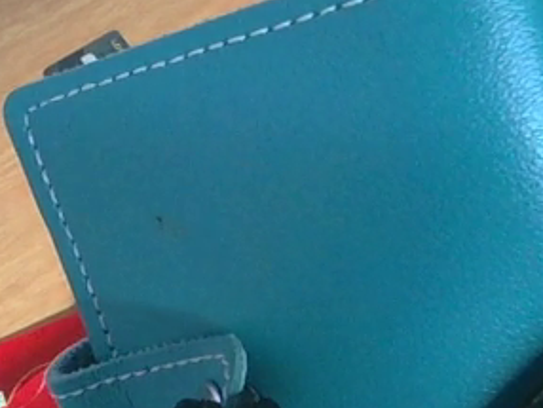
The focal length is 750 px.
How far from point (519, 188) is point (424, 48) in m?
0.018

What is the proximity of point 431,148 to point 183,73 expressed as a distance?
0.029 metres

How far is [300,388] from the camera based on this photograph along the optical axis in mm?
94

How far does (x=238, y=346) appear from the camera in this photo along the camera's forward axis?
0.303ft

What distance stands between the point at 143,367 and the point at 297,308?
2.1 centimetres

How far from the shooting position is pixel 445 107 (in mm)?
82

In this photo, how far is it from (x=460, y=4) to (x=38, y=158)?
2.07 inches

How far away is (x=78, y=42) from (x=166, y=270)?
38.3cm

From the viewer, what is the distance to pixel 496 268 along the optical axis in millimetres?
86

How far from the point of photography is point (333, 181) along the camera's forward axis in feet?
0.283

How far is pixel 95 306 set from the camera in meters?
0.096

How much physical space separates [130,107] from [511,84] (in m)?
0.043

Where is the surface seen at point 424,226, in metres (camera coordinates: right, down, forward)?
(0.017, 0.003, 0.086)

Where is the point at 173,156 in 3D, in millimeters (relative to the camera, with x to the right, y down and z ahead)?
(-12, -6, 88)

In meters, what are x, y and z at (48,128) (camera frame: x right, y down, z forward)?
(-0.027, -0.009, 0.089)

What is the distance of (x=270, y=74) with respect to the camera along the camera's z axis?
0.276 feet

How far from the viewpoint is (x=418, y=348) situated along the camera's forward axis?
0.090 m

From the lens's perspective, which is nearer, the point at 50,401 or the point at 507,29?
the point at 507,29

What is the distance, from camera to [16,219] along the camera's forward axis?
1.333ft

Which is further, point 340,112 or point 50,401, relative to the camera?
point 50,401
